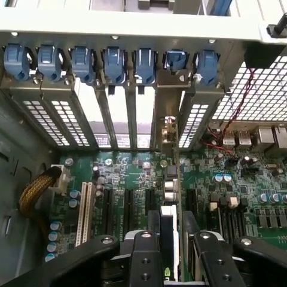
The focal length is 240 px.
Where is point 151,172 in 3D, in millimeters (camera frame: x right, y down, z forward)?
(9, 31, 248)

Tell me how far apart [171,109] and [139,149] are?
8.4cm

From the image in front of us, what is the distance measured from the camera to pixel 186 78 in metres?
0.159

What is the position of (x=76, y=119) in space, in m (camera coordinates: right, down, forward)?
(-0.055, -0.019, 0.195)

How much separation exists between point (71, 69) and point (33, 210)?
4.36 inches

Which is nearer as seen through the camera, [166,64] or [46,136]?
[166,64]

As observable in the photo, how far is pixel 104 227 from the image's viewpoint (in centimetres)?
22.2

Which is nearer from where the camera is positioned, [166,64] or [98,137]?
[166,64]

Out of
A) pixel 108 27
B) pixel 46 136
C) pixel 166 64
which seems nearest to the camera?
pixel 108 27

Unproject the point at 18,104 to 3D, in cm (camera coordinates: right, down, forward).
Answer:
(-9.1, -2.8, 17.4)

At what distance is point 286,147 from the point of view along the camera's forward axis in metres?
0.230

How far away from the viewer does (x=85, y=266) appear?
0.088 m

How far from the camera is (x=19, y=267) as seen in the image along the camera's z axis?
0.617 ft

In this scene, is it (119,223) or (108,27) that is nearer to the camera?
(108,27)

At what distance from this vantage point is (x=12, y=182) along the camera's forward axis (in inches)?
7.04

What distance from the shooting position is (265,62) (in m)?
0.141

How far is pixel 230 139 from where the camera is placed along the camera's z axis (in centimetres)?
24.7

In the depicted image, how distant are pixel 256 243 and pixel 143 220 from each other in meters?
0.143

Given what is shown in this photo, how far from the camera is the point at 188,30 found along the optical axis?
4.87 inches

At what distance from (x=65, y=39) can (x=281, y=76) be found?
0.150 meters

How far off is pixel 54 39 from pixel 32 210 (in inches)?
4.93

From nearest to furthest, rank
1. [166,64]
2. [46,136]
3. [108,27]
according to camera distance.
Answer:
[108,27] < [166,64] < [46,136]

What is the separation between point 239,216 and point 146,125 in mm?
127
